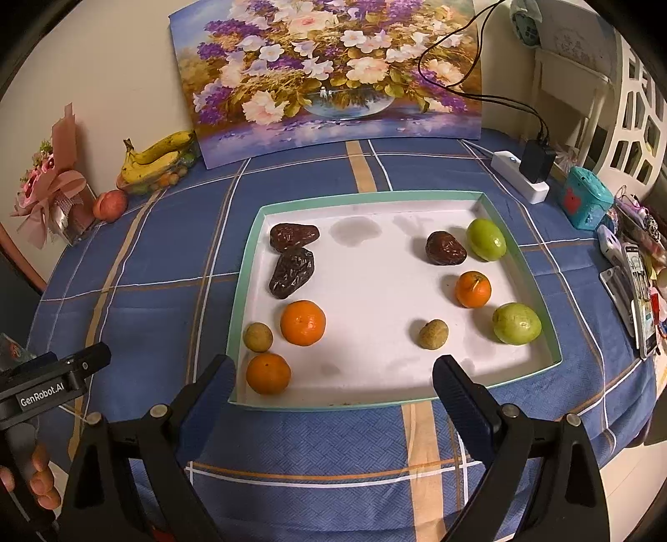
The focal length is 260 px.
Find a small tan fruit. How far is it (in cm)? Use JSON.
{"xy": [257, 337], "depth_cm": 21.2}
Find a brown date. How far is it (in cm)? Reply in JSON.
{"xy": [445, 248], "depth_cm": 23.5}
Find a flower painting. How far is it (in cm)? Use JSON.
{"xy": [334, 71], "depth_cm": 33.9}
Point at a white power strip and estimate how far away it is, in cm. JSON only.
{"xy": [519, 177], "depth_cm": 30.9}
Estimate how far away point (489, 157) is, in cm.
38.2
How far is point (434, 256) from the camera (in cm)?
24.4
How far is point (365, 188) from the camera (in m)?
0.336
